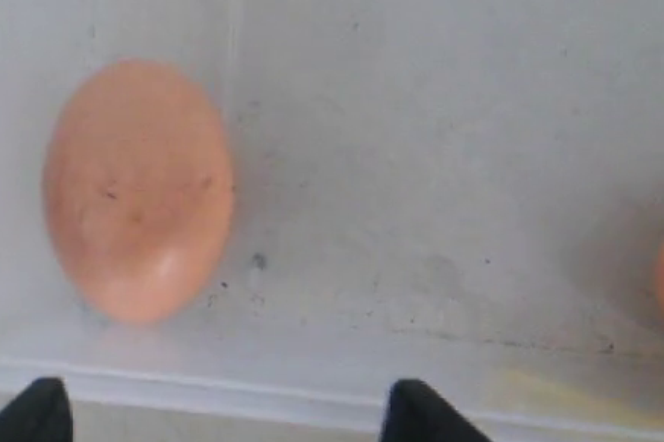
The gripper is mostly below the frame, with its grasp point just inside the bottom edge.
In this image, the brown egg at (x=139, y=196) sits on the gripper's left.
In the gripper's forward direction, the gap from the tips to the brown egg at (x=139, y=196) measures 4 centimetres.
